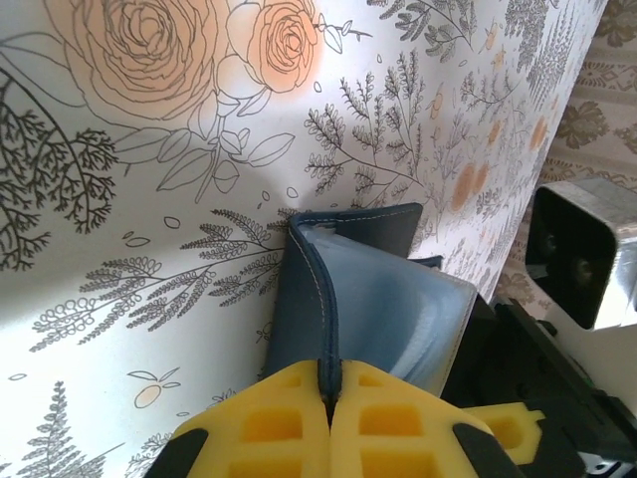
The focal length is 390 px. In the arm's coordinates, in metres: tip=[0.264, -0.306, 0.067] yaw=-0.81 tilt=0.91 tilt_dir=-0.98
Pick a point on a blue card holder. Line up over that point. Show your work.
Blue card holder: pixel (299, 309)
Going straight down, the gripper lands at: (195, 294)
Error right in the image: about 0.025 m
Error up in the image: about -0.014 m
Image right, in the arm's axes = (cos(yaw), sin(yaw)) = (cos(-0.81), sin(-0.81)) = (0.689, -0.724)
Image up, in the arm's axes = (-sin(yaw), cos(yaw)) = (0.724, 0.689)
Move = error right * image right + error up * image up = 0.025 * (0.689, -0.724) + (-0.014) * (0.724, 0.689) = (0.007, -0.028) m
New position = tip + move = (0.264, -0.306) + (0.007, -0.028) = (0.271, -0.334) m
Distance to move = sqrt(0.007^2 + (-0.028)^2) = 0.029 m
Lined up before the move (within 0.02 m)? 0.029 >= 0.02, so no
